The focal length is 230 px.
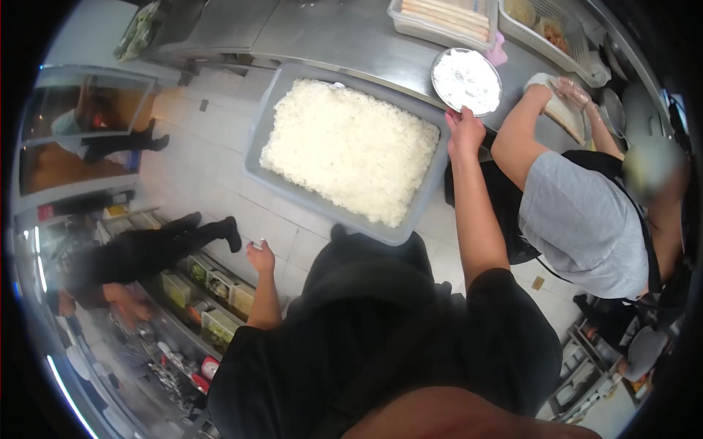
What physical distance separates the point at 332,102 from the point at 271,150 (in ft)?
0.88

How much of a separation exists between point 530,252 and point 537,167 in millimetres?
364

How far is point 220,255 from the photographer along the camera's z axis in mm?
1528

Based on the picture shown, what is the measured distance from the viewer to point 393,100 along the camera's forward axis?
2.015 feet

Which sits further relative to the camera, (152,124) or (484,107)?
(152,124)

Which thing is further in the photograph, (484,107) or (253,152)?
(253,152)

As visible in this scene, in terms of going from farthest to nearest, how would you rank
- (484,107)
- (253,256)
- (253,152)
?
1. (253,152)
2. (253,256)
3. (484,107)

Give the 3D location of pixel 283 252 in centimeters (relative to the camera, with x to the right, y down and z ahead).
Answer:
(-52.6, 29.7, 157.6)

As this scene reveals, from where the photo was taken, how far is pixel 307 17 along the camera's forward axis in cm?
48.5

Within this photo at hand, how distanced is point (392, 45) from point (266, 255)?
67.4 cm

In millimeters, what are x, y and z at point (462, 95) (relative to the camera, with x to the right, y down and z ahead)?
(228, -249, 395)

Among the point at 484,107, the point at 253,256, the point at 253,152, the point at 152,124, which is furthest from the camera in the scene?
the point at 152,124

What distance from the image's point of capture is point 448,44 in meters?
0.41

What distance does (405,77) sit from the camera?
18.73 inches

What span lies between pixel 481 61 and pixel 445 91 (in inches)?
5.00

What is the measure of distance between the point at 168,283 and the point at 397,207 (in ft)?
5.35

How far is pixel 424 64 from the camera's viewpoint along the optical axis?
17.60 inches

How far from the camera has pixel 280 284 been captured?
166.2cm

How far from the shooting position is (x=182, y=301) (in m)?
1.11

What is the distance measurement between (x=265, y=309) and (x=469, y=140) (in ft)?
1.89

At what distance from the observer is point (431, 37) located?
41.0 cm

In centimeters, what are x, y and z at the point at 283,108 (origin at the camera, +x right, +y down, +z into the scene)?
(-24.9, -35.6, 69.2)
